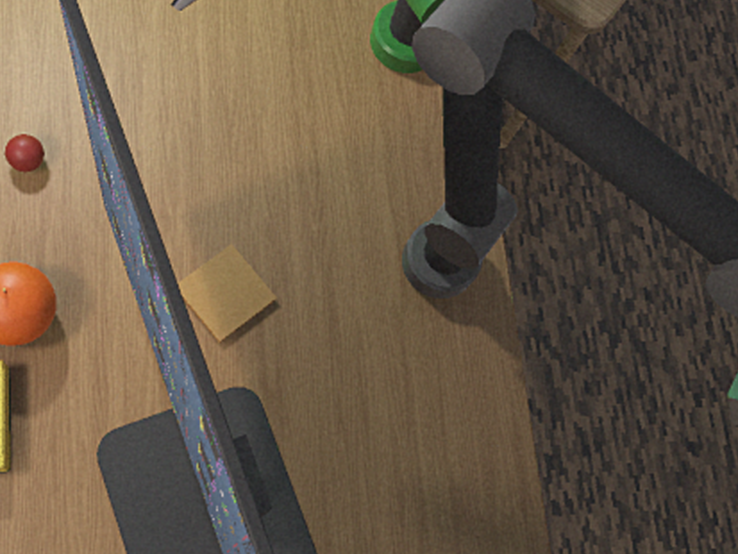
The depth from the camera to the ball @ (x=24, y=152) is 949 millimetres.
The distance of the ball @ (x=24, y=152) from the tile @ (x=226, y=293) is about 255 millimetres.
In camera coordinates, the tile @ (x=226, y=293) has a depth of 973 millimetres.
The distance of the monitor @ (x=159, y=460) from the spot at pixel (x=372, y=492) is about 215 millimetres.
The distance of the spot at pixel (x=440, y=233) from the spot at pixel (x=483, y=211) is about 54 millimetres.
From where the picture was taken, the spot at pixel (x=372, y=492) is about 946 millimetres away.
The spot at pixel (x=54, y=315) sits 909 millimetres from the camera.
